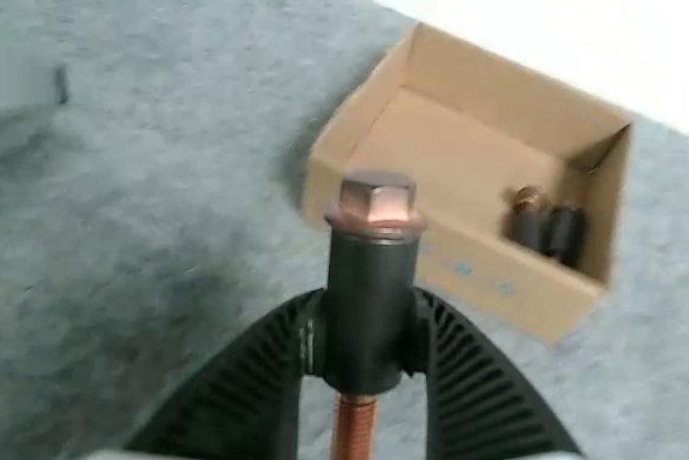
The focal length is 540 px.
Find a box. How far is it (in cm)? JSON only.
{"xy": [448, 114], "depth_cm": 37.6}
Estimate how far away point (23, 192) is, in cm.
25.9
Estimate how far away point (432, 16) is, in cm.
44.3
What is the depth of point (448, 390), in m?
0.094
